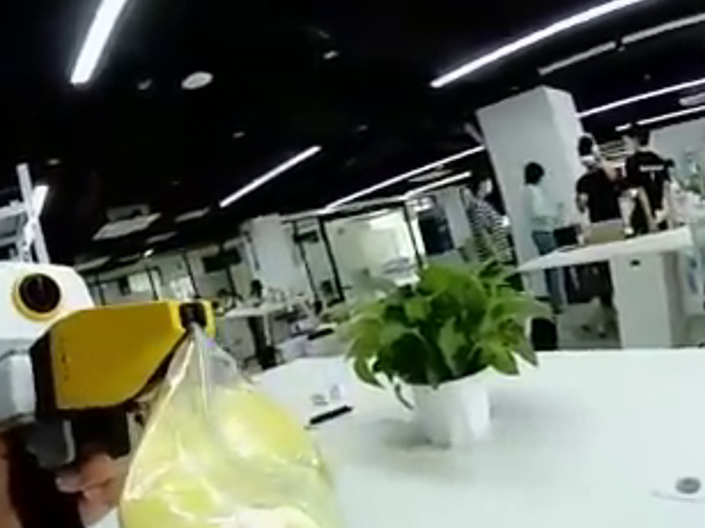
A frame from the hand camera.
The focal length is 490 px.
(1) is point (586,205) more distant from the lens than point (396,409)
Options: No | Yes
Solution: Yes
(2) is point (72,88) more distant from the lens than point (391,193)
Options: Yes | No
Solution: No
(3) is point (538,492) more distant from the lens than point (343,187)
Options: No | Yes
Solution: No
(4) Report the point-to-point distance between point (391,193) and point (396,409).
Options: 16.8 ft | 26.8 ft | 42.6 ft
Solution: 16.8 ft
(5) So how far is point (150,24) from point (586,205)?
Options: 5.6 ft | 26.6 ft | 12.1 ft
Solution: 12.1 ft
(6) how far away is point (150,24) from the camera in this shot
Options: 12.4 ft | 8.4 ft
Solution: 8.4 ft
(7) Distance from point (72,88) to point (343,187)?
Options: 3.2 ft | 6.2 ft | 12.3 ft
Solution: 12.3 ft
